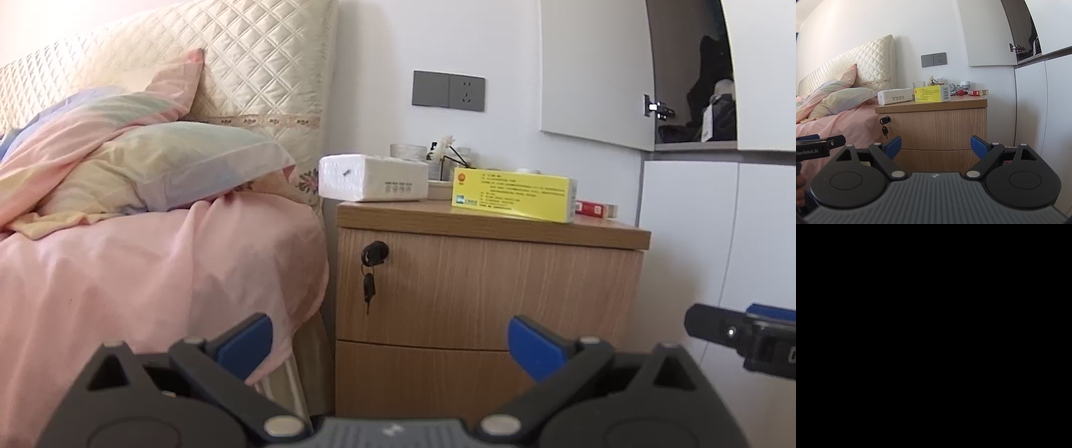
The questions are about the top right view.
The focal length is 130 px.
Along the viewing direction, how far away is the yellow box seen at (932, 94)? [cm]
I'd estimate 41.2 cm.

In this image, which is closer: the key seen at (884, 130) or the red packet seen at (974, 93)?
The key is in front.

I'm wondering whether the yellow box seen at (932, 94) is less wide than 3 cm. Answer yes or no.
no

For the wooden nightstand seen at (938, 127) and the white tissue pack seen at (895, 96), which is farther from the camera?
My answer is the white tissue pack.

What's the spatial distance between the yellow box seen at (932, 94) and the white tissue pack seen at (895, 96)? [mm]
182 mm or so.

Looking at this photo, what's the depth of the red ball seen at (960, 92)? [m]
Roughly 0.605 m.

